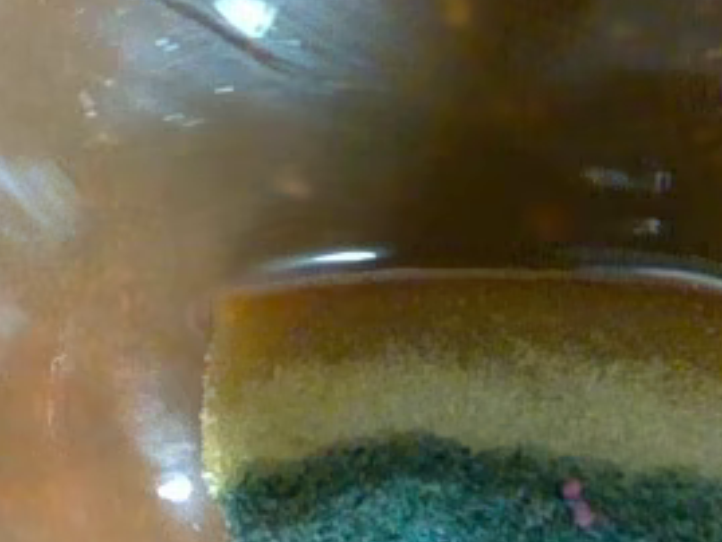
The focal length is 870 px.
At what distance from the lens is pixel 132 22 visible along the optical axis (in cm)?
7.9

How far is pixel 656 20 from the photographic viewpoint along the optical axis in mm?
75

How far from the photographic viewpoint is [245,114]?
0.082 m

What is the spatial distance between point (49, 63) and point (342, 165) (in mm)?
29

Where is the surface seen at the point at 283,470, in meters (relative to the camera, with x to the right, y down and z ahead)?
(-0.007, 0.017, 0.075)

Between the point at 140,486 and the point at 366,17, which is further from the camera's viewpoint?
the point at 140,486

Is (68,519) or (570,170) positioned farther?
(68,519)

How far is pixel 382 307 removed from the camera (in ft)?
0.266

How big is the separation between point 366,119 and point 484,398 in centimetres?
2.8

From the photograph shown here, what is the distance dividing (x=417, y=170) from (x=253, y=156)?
1.6cm

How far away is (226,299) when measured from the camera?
0.297ft

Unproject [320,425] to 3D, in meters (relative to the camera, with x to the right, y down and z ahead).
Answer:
(-0.004, 0.013, 0.075)

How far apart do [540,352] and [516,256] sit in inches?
0.53

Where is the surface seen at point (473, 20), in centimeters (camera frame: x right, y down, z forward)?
(1.0, -2.2, 7.7)

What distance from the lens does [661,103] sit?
0.078 metres

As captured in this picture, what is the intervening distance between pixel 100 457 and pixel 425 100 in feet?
0.187

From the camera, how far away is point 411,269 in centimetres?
8.7

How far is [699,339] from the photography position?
7.5cm

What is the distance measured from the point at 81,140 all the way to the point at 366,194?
28 mm

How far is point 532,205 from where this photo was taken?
3.28 inches
